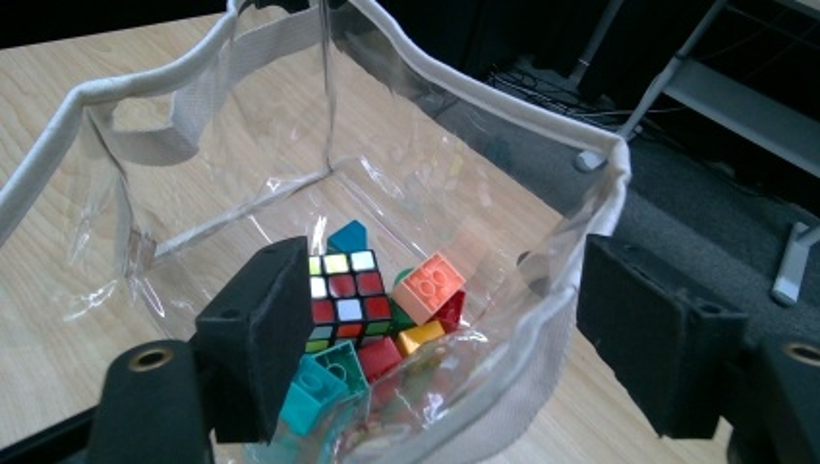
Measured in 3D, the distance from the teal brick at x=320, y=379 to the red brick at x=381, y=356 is 5.0 cm.
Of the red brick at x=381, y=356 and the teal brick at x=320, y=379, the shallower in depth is the teal brick.
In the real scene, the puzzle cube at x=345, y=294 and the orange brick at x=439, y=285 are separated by 7.3 cm, point to point.
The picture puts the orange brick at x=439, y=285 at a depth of 30.8 cm.
